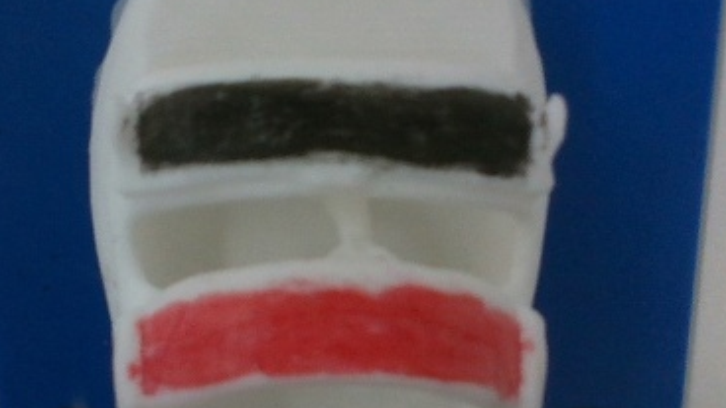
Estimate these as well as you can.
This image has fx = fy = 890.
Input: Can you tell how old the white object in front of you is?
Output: No, I can't tell its age.
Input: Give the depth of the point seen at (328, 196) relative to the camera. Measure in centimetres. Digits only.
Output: 9.0
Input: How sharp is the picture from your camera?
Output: The picture is soft and slightly blurry, with little fine detail.
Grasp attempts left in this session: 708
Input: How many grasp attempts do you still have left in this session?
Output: 708 grasp attempts
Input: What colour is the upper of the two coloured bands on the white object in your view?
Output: Black
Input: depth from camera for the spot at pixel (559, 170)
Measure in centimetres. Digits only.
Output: 13.1
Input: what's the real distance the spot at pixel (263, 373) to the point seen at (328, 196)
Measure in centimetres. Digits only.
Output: 1.9
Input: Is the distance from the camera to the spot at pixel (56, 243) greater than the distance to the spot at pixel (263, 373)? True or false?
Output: True
